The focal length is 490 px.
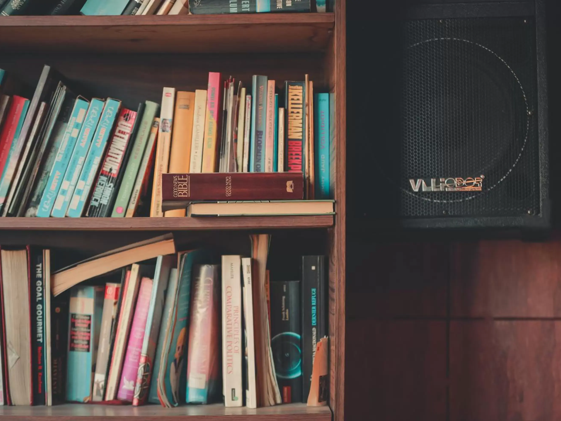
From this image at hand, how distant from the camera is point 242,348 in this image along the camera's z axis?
3.25 feet

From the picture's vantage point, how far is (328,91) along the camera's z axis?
1.07 meters

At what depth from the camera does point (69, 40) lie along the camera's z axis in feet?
3.54

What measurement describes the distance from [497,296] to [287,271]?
0.55 metres

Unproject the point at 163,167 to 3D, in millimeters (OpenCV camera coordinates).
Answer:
(-252, -92, 1041)

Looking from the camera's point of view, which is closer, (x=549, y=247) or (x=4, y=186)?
(x=4, y=186)

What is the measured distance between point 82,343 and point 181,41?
0.70 metres

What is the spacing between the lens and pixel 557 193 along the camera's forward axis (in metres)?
1.24

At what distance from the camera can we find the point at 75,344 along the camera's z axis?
1.04 meters

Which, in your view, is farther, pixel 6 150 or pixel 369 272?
pixel 369 272

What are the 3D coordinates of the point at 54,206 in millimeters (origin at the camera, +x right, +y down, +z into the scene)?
(-476, -7, 1008)

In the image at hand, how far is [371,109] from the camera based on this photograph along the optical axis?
99 cm

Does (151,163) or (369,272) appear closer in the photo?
(151,163)

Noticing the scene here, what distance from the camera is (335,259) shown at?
95 cm

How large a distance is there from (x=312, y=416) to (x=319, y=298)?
23 centimetres

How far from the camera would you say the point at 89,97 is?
119cm

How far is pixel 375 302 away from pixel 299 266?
0.89 ft

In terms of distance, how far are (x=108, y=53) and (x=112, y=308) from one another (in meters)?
0.62

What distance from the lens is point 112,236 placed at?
1.20m

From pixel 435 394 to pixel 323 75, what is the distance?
2.77 feet

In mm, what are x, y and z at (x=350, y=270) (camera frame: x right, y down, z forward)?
(178, 153, 1252)
